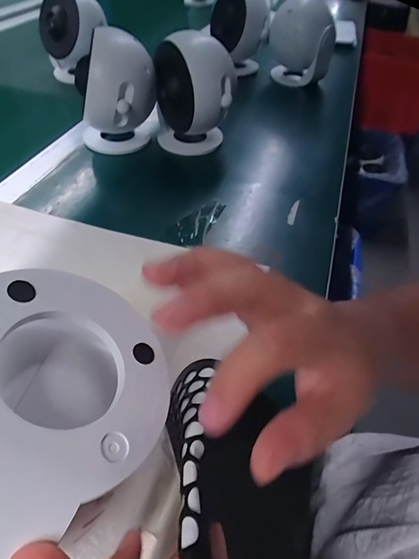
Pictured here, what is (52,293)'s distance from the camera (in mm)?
157

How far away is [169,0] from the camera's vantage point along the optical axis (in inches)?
41.57

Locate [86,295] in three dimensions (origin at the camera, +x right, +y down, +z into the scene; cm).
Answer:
(-5.6, 0.7, 16.6)

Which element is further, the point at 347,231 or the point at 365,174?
the point at 365,174

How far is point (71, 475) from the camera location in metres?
0.123

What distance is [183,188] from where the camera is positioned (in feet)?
1.597

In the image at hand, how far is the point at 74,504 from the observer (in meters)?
0.119

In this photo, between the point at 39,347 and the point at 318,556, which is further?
the point at 318,556

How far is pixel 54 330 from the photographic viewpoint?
0.534ft

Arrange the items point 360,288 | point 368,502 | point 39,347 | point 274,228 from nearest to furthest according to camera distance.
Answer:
point 39,347, point 368,502, point 274,228, point 360,288

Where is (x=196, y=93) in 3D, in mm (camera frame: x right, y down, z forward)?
(-15, -216, 412)

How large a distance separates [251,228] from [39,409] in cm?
29.4

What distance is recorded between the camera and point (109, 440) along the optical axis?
135mm

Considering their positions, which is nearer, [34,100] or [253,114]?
[34,100]

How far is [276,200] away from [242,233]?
0.074 meters

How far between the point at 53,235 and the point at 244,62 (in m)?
0.551

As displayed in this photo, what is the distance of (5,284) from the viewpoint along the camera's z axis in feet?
0.477

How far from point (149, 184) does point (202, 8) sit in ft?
2.657

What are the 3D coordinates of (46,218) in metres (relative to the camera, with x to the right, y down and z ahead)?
(-0.170, -0.065, 0.377)

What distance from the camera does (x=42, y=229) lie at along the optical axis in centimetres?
36.6

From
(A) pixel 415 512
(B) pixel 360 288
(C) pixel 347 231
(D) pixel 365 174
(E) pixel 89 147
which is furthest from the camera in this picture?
(D) pixel 365 174

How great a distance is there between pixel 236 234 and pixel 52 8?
0.498m

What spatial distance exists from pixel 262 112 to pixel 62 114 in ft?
1.058
